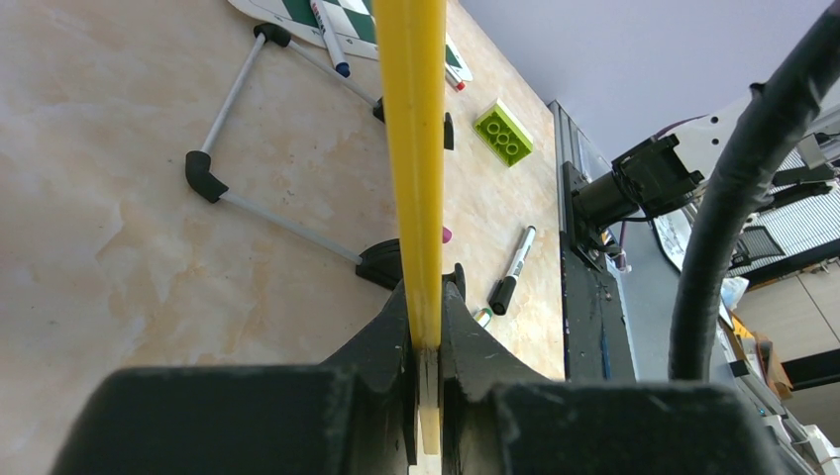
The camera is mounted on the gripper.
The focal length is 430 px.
Input: How far left or right of the fingertips is the marker @ (334, 47)?
Output: 7.2 cm to the left
Input: How far in front of the tool tip does the marker @ (334, 47) sit along the gripper's pointing direction, ignoring sideways offset?
Output: 24.4 cm
